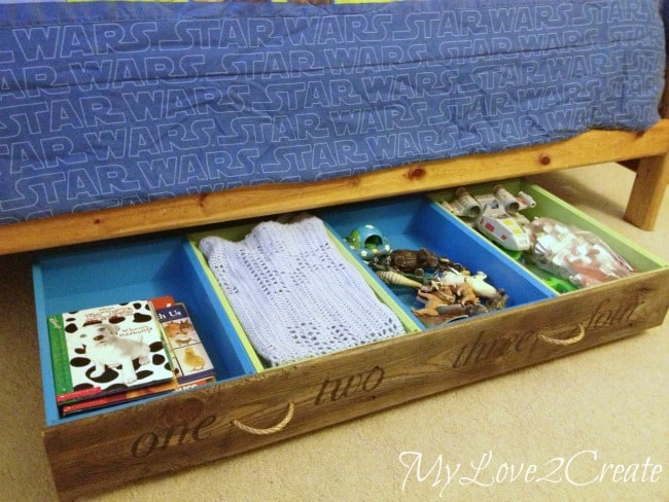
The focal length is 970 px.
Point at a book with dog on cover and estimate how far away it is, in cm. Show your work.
Pixel: (107, 351)
Edges: (51, 360), (165, 343)
Size in pixels = √((165 - 51)² + (360 - 343)²) = 115 px
Real size ≈ 19.8 cm
Depth = focal length × real size / size in pixels = 970 × 19.8 / 115 = 167.0 cm
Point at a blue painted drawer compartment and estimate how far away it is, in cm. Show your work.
Pixel: (126, 286)
Edges: (35, 284), (224, 313)
Size in pixels = √((224 - 35)² + (313 - 284)²) = 191 px
Real size ≈ 37.1 cm
Depth = focal length × real size / size in pixels = 970 × 37.1 / 191 = 188.4 cm
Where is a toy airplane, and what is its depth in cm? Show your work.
Pixel: (495, 215)
Edges: (442, 201), (529, 240)
Size in pixels = √((529 - 442)² + (240 - 201)²) = 95 px
Real size ≈ 21.4 cm
Depth = focal length × real size / size in pixels = 970 × 21.4 / 95 = 218.5 cm
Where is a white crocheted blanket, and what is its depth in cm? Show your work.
Pixel: (296, 292)
Edges: (202, 241), (393, 335)
Size in pixels = √((393 - 202)² + (335 - 241)²) = 213 px
Real size ≈ 40.4 cm
Depth = focal length × real size / size in pixels = 970 × 40.4 / 213 = 184.0 cm
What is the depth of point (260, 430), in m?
1.606
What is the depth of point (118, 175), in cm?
172.5
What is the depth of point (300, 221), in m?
2.006
